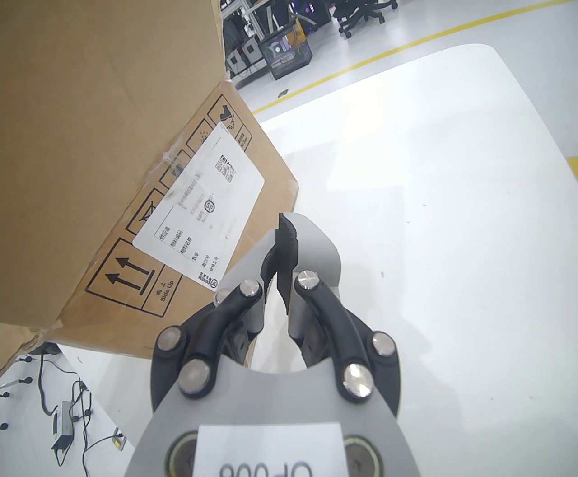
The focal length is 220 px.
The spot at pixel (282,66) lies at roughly 2525mm from the camera.
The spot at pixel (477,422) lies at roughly 139mm from the camera.
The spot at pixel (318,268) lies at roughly 106mm from the camera.
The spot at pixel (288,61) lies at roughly 2490mm from the camera.
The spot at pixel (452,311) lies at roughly 187mm from the camera.
